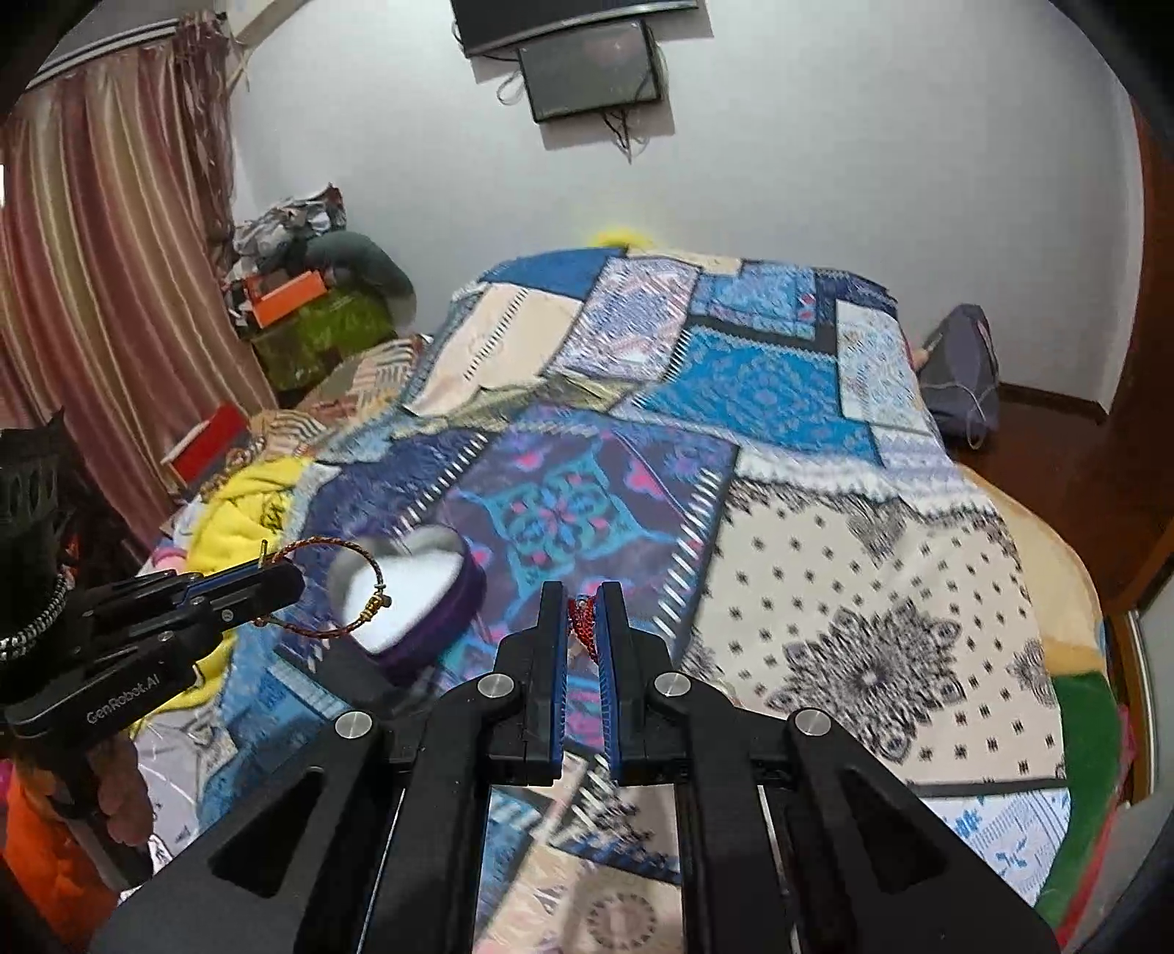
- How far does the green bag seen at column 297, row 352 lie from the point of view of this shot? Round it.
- about 1.43 m
